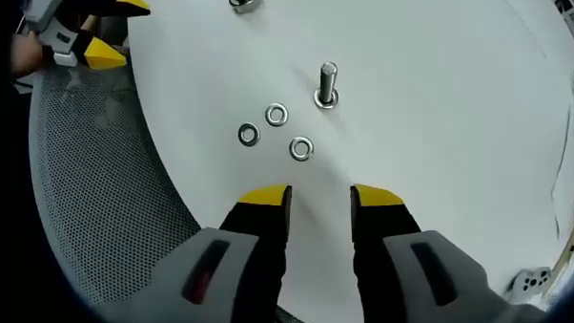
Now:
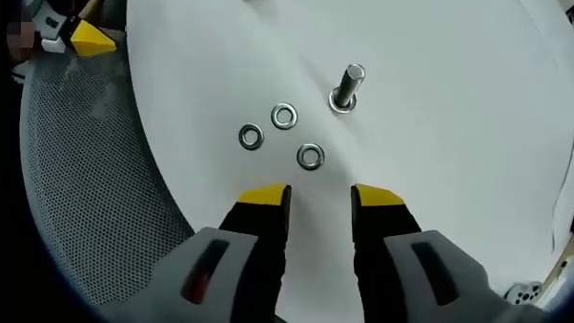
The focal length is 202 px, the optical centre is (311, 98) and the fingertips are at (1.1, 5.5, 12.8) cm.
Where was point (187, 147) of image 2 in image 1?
[191, 148]
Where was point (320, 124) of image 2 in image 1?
[308, 120]
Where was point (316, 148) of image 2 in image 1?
[305, 141]
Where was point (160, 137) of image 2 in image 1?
[166, 141]
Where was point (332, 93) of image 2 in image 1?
[316, 91]
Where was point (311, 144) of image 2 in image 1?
[301, 138]
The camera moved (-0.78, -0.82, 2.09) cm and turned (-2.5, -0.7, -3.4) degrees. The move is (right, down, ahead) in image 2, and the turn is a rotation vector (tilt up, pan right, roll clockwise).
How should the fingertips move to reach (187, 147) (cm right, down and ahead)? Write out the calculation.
In image 1: (191, 148)
Lens distortion: large, but it mostly cancels out here
Corrected for the turn = (191, 148) rotated by (2.5, 0.7, 3.4) degrees = (193, 131)
Disparity in y = 131 - 147 = -16 px
Pixels from centre = 131 - 98 = 33 px
Depth = (focal length × move down - pixels from centre × move ahead) / disparity = (202 × (-0.82) - 33 × 2.09) / (-16) = (-165.64 - 68.97) / (-16) = -234.61 / (-16) = 14.7 cm
Right of the camera ≈ -10.8 cm
Down from the camera ≈ 4.3 cm
From the fingertips = (right, down, depth) - fingertips = (-10.8, 4.3, 14.7) - (1.1, 5.5, 12.8) = (-11.9, -1.2, 1.9) cm
Between the fingers? no
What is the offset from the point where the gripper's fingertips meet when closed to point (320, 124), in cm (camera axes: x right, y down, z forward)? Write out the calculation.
In image 1: (308, 120)
Lens distortion: small
Corrected for the turn = (308, 120) rotated by (2.5, 0.7, 3.4) degrees = (309, 111)
Disparity in y = 111 - 124 = -13 px
Pixels from centre = 111 - 98 = 13 px
Depth = (focal length × move down - pixels from centre × move ahead) / disparity = (202 × (-0.82) - 13 × 2.09) / (-13) = (-165.64 - 27.17) / (-13) = -192.81 / (-13) = 14.8 cm
Right of the camera = (x - centre x) × depth / focal length = (320 - 311) × 14.8 / 202 = 0.7 cm
Down from the camera = (y - centre y) × depth / focal length = (124 - 98) × 14.8 / 202 = 1.9 cm
From the fingertips = (right, down, depth) - fingertips = (0.7, 1.9, 14.8) - (1.1, 5.5, 12.8) = (-0.4, -3.6, 2.0) cm
Between the fingers? no
